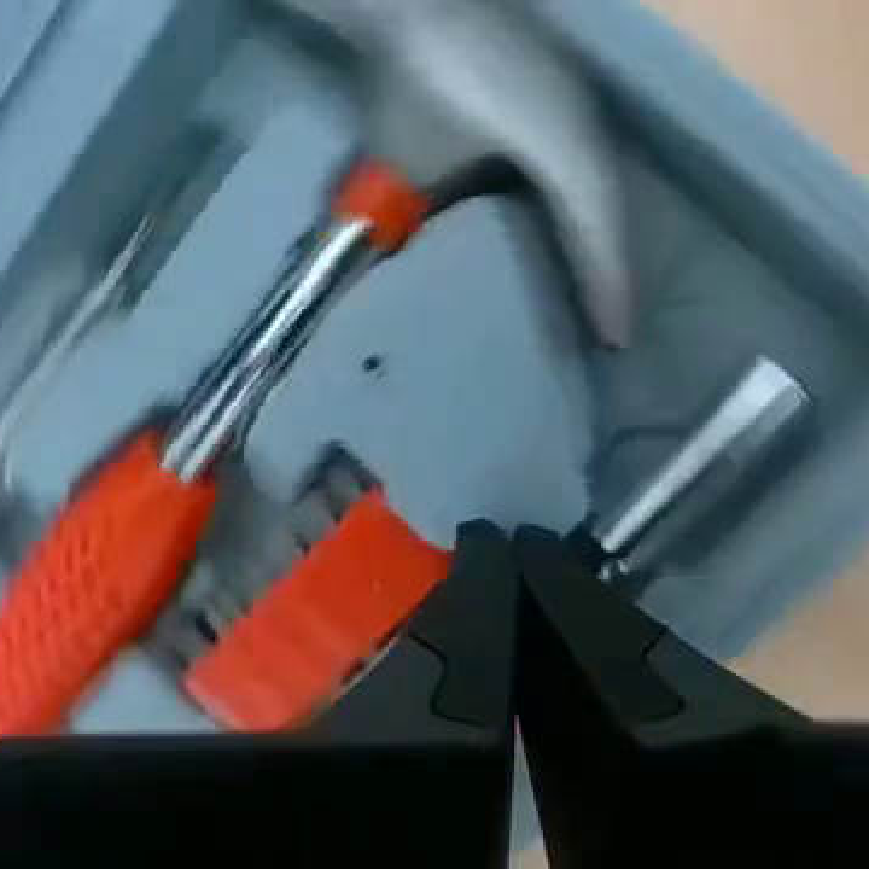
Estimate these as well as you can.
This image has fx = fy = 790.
Operator: Homework: given the wrist camera view, must the robot's hand move up or down to point directly at the hammer at pixel (x=278, y=339)?
Robot: Up.
Operator: The hammer at pixel (x=278, y=339) sits on which side of the fingers, left or right?
Robot: Left.
